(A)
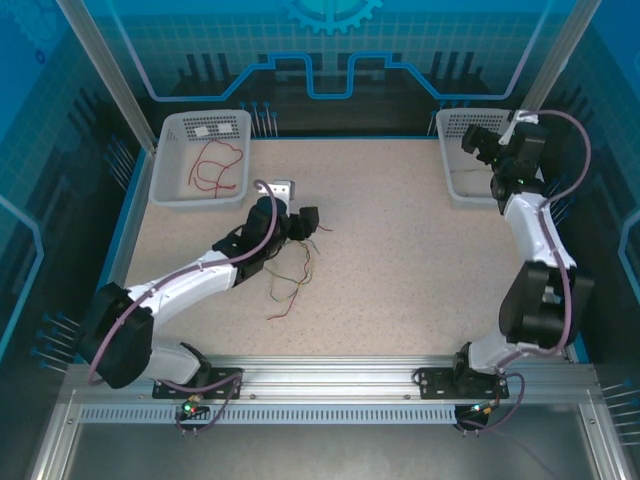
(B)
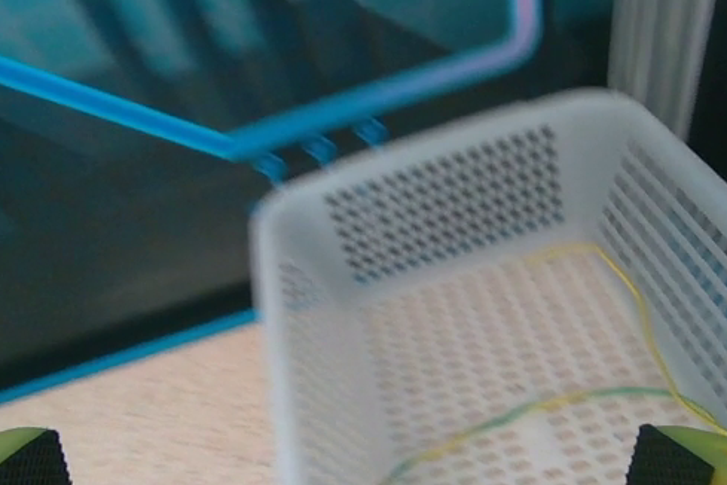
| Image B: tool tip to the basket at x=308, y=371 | 24cm |
